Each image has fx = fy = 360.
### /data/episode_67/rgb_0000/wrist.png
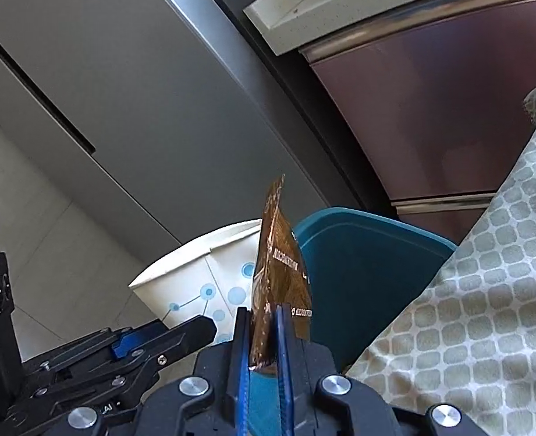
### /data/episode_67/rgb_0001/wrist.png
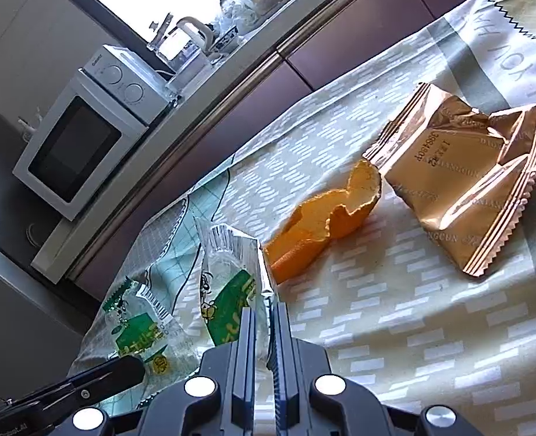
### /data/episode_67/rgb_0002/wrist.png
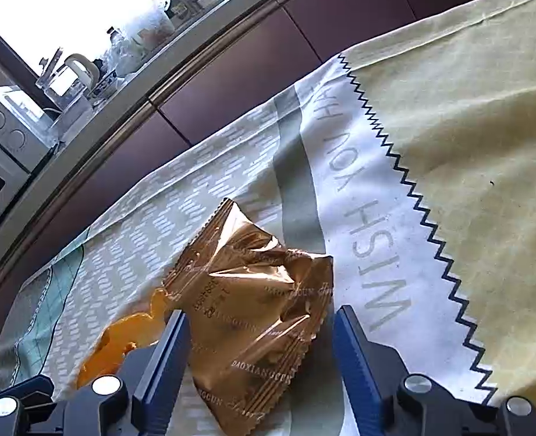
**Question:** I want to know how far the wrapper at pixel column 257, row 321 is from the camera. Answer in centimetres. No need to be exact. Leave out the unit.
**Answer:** 15

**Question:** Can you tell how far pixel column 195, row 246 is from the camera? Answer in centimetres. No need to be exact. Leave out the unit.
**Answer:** 19

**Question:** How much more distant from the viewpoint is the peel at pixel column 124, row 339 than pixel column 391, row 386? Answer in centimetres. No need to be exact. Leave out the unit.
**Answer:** 12

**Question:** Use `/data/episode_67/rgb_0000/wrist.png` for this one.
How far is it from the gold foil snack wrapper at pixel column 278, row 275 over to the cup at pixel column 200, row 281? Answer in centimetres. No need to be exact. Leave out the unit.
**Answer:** 8

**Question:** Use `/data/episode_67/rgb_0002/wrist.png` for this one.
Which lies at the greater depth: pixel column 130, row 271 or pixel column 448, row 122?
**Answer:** pixel column 130, row 271

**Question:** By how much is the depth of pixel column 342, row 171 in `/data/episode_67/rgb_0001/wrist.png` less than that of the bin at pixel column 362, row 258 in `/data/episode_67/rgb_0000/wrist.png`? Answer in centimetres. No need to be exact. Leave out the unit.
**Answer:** 10

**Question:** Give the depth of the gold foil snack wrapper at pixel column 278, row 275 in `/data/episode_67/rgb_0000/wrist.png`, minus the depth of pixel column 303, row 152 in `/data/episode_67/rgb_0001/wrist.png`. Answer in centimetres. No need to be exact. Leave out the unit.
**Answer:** -19

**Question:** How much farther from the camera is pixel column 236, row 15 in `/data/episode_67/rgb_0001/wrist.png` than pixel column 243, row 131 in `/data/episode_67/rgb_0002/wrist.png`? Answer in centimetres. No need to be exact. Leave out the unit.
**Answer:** 73

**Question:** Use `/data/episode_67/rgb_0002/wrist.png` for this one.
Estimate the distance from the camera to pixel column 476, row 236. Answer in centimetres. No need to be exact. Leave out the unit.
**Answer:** 13

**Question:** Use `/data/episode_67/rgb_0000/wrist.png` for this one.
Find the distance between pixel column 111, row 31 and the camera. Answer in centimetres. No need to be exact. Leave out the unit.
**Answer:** 45

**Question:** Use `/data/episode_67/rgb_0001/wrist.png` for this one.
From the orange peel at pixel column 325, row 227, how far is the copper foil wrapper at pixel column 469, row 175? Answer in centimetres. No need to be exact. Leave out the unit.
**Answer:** 9

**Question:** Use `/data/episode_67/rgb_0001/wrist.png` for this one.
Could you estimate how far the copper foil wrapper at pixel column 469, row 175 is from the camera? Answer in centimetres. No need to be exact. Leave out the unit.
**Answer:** 15

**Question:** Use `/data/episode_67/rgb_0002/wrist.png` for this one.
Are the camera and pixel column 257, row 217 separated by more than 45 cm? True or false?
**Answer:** False.

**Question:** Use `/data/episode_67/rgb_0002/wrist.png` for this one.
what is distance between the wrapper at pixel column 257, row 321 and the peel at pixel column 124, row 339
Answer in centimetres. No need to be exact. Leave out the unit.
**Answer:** 10

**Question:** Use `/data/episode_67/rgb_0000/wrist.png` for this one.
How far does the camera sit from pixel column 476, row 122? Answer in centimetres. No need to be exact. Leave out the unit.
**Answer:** 43

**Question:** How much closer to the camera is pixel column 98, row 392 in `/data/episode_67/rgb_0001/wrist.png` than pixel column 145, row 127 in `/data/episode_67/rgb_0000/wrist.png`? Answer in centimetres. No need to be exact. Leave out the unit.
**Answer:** 44

